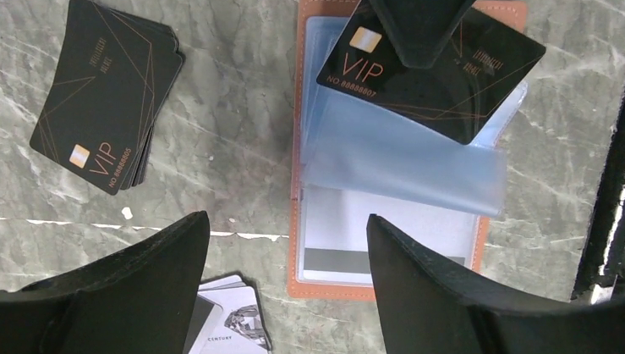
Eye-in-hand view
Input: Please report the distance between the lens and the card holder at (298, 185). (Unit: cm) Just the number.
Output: 19.6
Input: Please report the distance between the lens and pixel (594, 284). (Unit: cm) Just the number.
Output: 20.7
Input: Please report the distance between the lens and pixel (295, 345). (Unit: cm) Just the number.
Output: 22.3
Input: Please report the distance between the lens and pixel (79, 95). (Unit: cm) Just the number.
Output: 18.4
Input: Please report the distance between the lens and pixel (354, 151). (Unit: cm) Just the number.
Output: 18.4
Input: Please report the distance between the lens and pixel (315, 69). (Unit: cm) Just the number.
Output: 17.6
